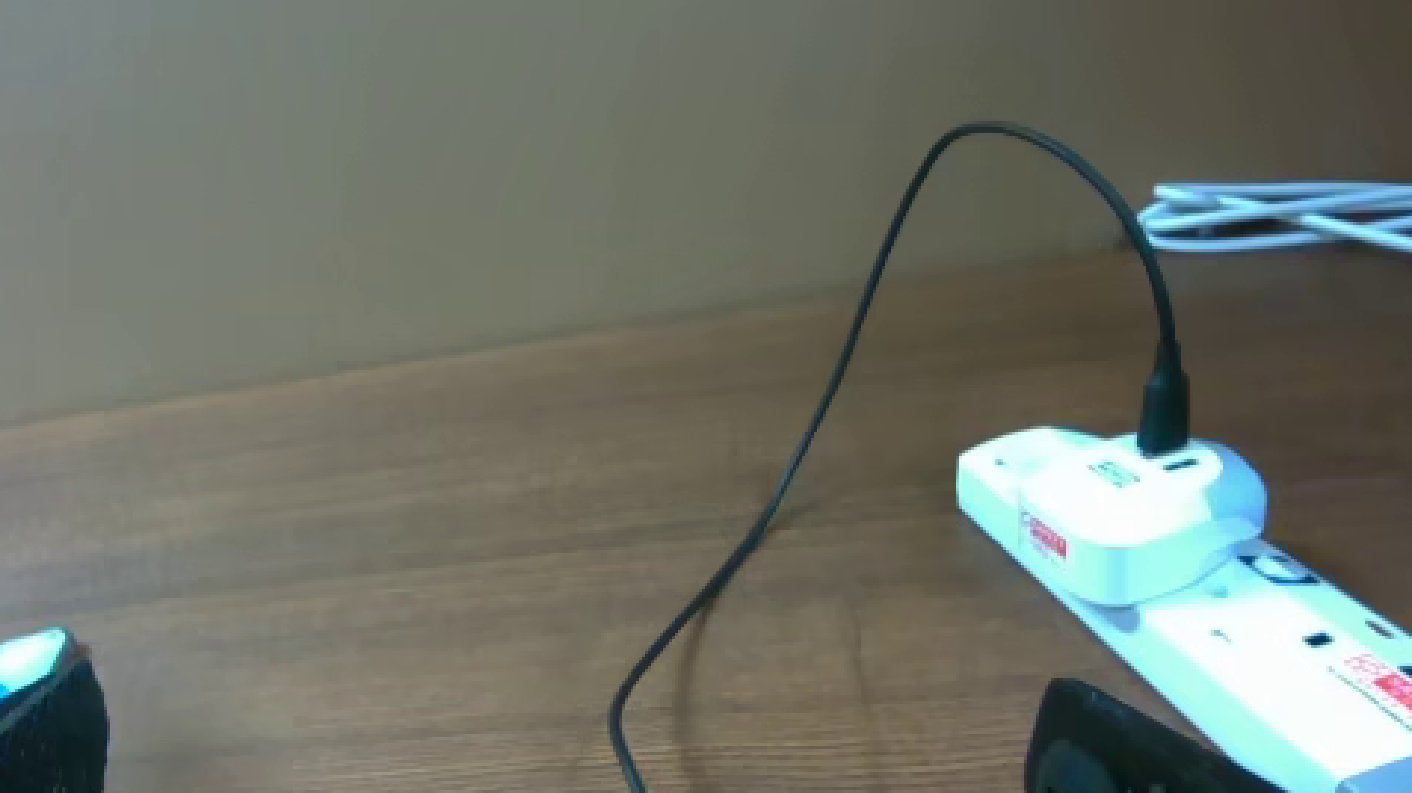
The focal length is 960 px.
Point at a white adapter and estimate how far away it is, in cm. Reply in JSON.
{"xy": [1132, 519], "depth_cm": 29.1}
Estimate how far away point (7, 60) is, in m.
0.57
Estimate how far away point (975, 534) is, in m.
0.38
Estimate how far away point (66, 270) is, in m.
0.63
